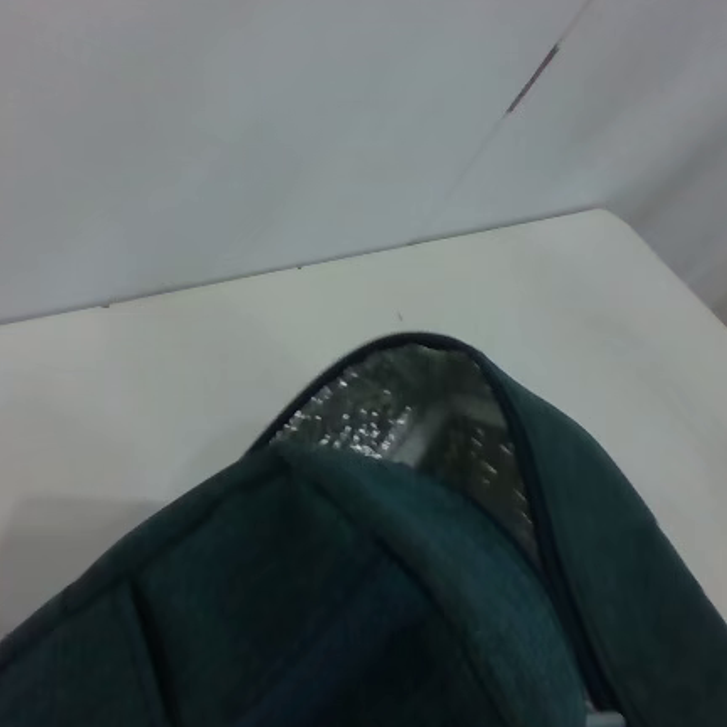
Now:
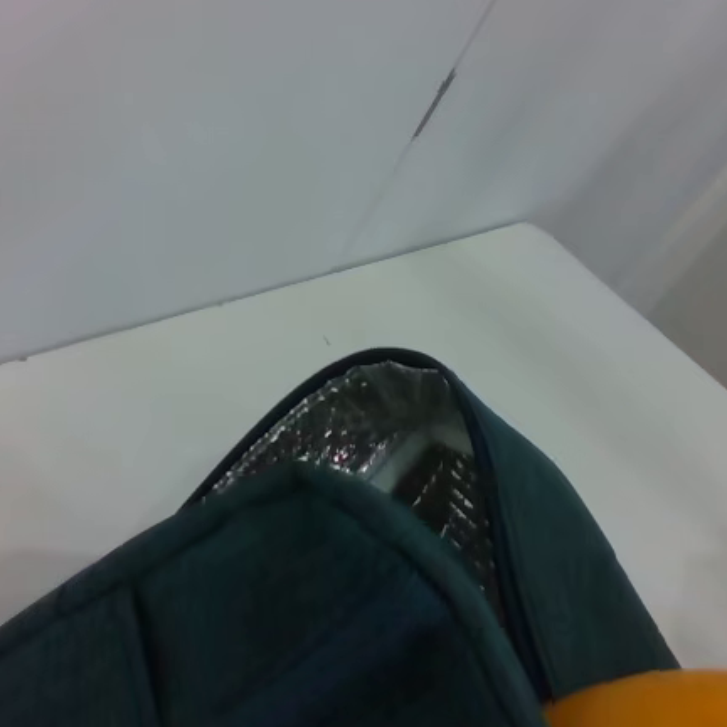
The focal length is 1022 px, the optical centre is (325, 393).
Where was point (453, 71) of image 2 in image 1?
[557, 45]
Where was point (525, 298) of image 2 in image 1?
[598, 286]
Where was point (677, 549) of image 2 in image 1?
out of view
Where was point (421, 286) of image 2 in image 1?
[495, 266]
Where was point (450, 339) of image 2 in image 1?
[520, 321]
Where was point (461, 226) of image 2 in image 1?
[540, 207]
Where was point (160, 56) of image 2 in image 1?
[275, 12]
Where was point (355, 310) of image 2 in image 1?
[429, 284]
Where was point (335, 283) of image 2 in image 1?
[411, 255]
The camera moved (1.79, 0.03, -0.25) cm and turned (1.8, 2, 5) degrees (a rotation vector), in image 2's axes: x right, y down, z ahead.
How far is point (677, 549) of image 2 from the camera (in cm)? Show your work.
Match in image 1: out of view, so can't triangulate
Estimated depth ≈ 62.3 cm
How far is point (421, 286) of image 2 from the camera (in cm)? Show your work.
Match in image 1: (495, 266)
Lens distortion: small
Corrected for the turn = (495, 266) rotated by (-1.8, -2, -5) degrees = (448, 286)
Disparity in x = 448 − 421 = 27 px
Pixels from centre = 448 − 325 = 123 px
Depth = (focal length × move right − pixels from centre × move ahead) ÷ disparity = (1022 × 1.79 − 123 × (-0.25)) ÷ 27 = (1829.38 − (-30.75)) ÷ 27 = 1860.13 ÷ 27 = 68.9 cm
